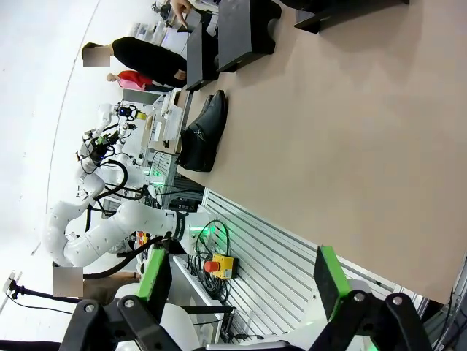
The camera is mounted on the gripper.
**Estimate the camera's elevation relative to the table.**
The camera is at 12.3 inches.

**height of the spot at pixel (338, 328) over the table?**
Its height is 9.3 inches.

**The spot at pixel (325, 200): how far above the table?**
Its height is 0.0 inches.

